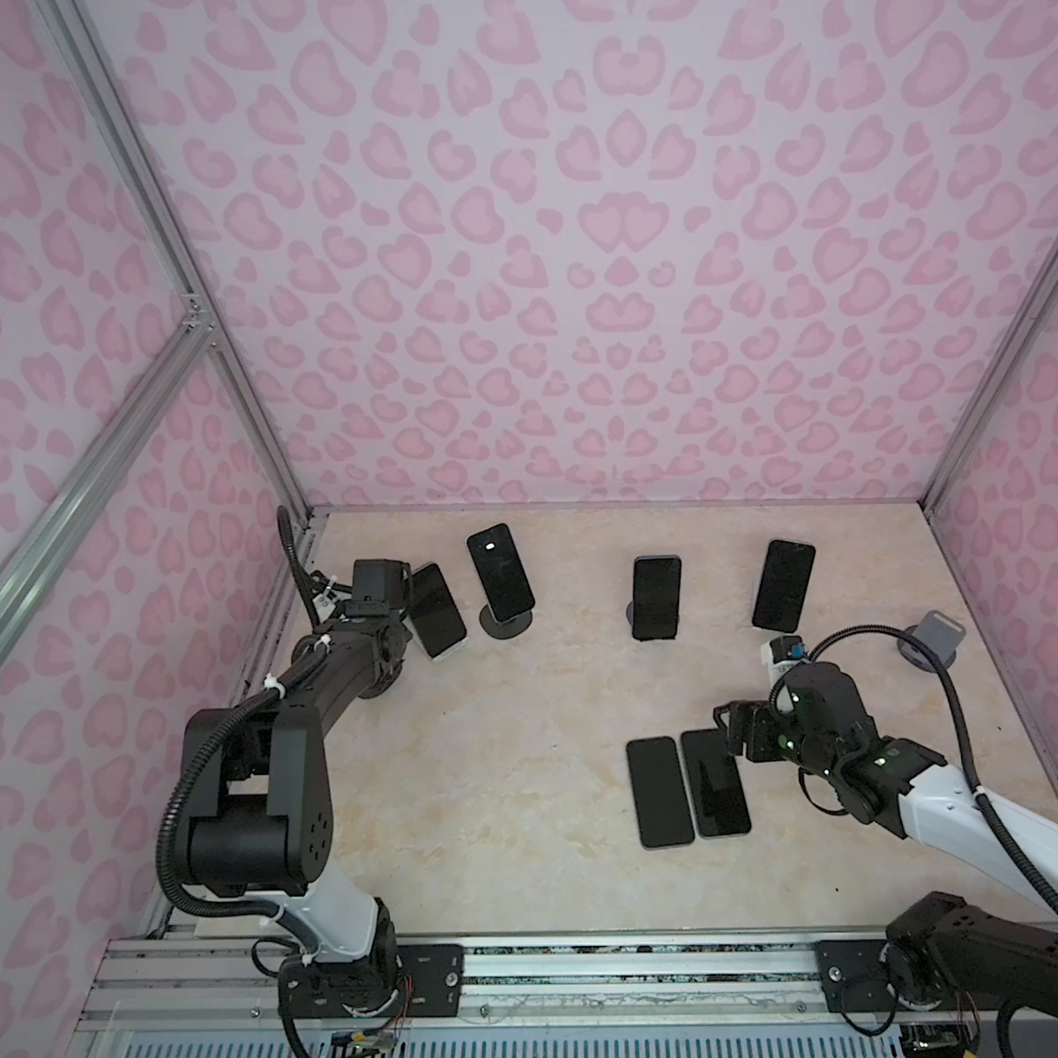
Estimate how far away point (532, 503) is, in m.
1.259
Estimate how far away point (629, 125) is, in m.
0.806
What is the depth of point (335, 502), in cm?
125.2
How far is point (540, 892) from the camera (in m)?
0.813
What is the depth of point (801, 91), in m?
0.780
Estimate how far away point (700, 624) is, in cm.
106.3
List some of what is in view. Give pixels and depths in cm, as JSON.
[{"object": "blue-edged smartphone", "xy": [657, 579], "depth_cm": 97.6}, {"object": "dark round stand", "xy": [509, 629], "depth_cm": 104.4}, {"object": "aluminium diagonal frame beam", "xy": [188, 342], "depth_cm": 88.1}, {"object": "silver smartphone on round stand", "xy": [494, 553], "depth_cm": 97.4}]
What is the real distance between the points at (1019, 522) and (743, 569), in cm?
43.1
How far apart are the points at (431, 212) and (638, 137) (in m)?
0.281
